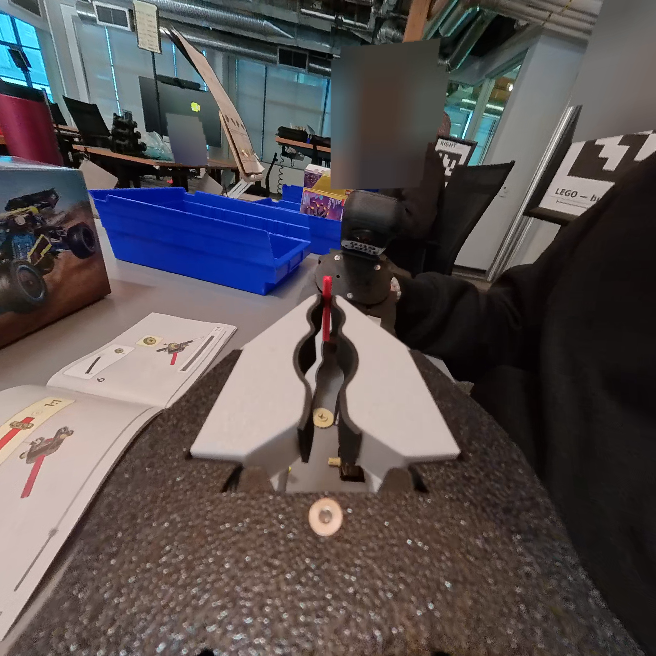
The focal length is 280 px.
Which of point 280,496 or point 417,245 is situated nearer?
point 280,496

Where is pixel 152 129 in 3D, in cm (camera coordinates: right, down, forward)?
(-306.5, -347.8, 481.8)

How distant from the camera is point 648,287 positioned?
21.5 centimetres

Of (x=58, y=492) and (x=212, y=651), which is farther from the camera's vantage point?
(x=58, y=492)

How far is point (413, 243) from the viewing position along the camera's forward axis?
1069 mm

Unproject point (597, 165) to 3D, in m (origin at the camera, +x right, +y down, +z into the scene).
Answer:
(0.526, -0.317, 0.537)

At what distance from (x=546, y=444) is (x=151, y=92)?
6872mm

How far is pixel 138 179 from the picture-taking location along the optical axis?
3.13 m

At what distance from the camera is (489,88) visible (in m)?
3.91

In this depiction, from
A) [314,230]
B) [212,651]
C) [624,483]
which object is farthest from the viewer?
[314,230]

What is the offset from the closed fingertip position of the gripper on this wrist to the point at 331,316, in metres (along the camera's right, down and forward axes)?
(0.002, 0.009, -0.026)

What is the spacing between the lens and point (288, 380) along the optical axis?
84mm

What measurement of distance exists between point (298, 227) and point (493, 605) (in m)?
0.58

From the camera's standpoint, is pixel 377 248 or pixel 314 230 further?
pixel 314 230

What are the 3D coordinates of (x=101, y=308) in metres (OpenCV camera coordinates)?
(-0.269, -0.023, 0.327)

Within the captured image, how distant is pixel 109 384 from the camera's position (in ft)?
0.75

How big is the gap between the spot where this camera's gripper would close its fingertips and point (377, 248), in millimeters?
119

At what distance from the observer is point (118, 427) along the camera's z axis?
177 mm

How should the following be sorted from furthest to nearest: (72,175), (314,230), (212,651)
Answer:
(314,230), (72,175), (212,651)

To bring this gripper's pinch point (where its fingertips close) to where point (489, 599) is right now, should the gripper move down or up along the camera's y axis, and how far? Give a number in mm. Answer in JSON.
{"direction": "down", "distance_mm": 55}

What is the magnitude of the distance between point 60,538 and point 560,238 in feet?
1.69

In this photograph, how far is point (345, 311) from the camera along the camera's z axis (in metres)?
0.12

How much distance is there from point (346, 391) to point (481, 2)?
4074 mm

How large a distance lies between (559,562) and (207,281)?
0.47m

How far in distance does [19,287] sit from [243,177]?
977 millimetres

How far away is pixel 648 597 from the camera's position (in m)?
0.16

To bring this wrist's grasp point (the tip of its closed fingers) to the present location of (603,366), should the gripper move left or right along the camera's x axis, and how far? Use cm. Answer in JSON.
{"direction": "right", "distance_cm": 22.6}
